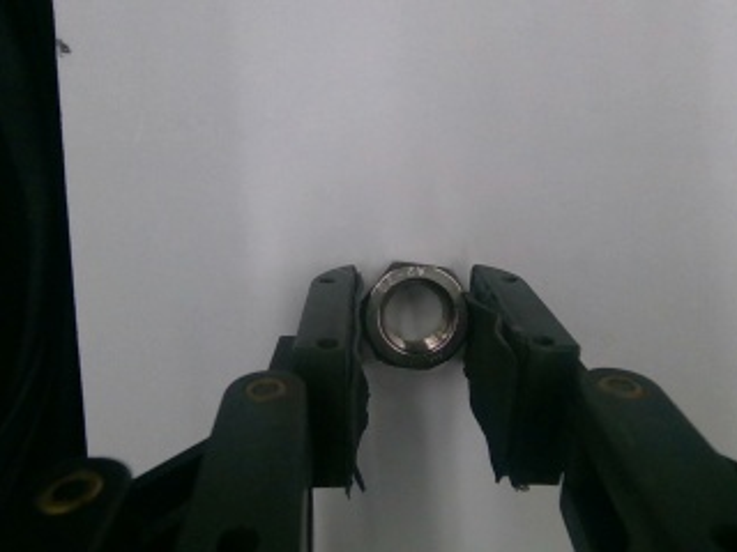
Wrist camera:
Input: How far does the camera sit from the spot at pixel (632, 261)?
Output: around 110 mm
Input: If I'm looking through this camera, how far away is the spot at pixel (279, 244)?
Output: around 109 mm
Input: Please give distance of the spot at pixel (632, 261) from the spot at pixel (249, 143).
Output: around 88 mm
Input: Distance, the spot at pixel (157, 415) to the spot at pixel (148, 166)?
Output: around 55 mm
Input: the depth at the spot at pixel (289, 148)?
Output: around 108 mm
